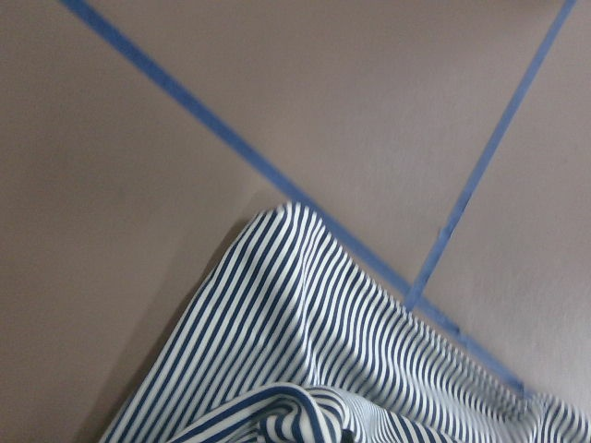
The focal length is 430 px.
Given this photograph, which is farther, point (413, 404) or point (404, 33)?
point (404, 33)

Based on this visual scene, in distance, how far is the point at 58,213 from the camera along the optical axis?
0.236 m

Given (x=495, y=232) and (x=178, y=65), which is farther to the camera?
(x=495, y=232)

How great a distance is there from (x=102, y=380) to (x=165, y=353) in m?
0.036

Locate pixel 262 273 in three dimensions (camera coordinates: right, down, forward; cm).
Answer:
(-2.1, 3.1, 26.7)

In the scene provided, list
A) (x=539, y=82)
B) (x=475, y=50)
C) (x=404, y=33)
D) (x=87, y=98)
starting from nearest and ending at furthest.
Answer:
1. (x=87, y=98)
2. (x=404, y=33)
3. (x=475, y=50)
4. (x=539, y=82)

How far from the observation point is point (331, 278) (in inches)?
11.40

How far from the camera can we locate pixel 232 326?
10.33 inches

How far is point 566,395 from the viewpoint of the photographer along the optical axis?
364 millimetres

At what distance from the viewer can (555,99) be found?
381 mm

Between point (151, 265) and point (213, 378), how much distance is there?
0.253 ft

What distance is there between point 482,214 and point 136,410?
28.2 centimetres

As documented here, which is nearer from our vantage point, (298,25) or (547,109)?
(298,25)

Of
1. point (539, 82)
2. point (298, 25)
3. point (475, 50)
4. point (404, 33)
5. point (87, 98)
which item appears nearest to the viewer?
point (87, 98)

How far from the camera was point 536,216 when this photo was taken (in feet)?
1.195

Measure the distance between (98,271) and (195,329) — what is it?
6.4 centimetres

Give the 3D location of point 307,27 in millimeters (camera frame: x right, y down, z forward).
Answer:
(8, -136, 296)

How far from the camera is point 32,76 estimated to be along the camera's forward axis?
0.770ft

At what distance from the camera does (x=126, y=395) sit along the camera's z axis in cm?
24.1

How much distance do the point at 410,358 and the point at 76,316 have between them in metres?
0.221

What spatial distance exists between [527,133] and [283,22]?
22.7cm

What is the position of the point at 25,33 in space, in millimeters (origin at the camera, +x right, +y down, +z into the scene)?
(-148, -105, 234)

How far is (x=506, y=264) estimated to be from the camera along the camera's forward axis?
348 millimetres
